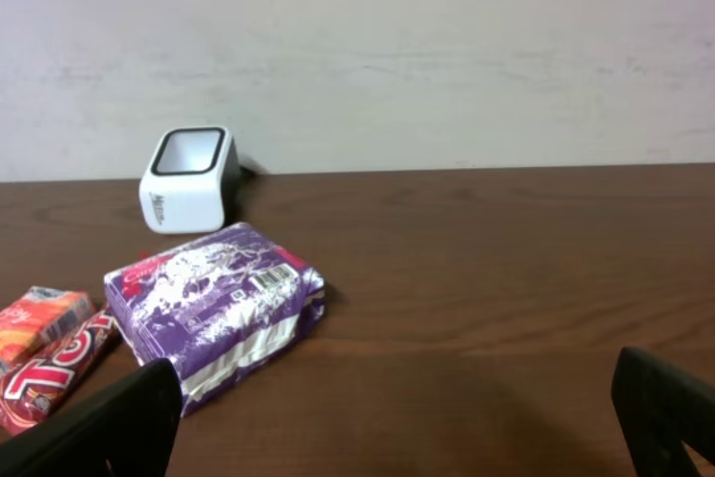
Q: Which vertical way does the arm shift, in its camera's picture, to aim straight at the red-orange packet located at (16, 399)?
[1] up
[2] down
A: [2] down
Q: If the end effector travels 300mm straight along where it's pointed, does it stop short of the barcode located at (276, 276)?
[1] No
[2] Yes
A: [1] No
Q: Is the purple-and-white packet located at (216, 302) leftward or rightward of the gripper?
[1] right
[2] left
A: [2] left
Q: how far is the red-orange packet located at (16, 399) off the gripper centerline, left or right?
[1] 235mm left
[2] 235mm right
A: [1] 235mm left
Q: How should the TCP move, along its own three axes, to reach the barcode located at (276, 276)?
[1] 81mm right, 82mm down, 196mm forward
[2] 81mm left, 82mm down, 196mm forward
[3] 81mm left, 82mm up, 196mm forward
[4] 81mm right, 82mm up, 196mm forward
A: [2] 81mm left, 82mm down, 196mm forward
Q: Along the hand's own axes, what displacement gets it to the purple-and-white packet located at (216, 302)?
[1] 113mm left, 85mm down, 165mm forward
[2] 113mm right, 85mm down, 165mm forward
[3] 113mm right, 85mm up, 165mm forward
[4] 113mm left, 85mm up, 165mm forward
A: [1] 113mm left, 85mm down, 165mm forward
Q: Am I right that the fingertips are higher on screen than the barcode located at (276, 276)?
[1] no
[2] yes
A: [1] no
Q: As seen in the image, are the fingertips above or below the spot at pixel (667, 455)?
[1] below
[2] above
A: [2] above
